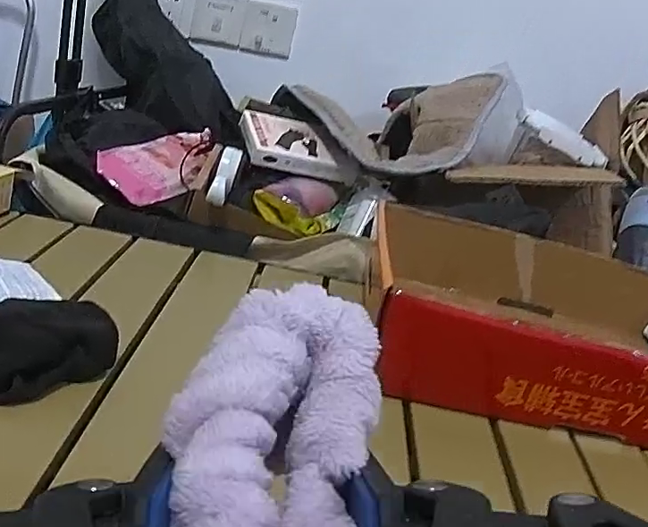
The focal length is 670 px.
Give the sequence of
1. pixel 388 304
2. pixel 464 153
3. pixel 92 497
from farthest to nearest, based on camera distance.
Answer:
pixel 464 153 > pixel 388 304 > pixel 92 497

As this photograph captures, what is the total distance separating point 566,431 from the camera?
429 mm

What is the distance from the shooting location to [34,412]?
0.322 m

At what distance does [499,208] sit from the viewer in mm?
671

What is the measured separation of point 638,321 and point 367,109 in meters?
0.639

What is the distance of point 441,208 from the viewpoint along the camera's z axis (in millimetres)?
667

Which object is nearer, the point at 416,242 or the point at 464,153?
the point at 416,242

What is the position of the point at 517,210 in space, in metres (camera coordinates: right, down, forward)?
(0.200, -0.055, 0.671)

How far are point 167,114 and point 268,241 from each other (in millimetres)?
422

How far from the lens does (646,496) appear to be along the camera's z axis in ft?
1.215

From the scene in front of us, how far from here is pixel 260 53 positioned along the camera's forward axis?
3.610 ft

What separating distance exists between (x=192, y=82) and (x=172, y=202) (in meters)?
0.322

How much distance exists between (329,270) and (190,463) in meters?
0.527

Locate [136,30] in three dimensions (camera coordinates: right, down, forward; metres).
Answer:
(-0.289, -0.369, 0.978)

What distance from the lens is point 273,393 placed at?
128 mm

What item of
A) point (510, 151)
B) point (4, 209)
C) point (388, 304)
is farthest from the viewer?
point (510, 151)

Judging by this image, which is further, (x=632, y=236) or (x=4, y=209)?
(x=632, y=236)

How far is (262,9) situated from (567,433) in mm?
889

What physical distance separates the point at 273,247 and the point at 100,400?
0.310m

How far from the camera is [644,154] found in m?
0.986

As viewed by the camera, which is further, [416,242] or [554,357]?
[416,242]

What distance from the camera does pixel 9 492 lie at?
262 mm

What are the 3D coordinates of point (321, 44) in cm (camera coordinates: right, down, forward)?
(0.0, -37.2, 109.2)
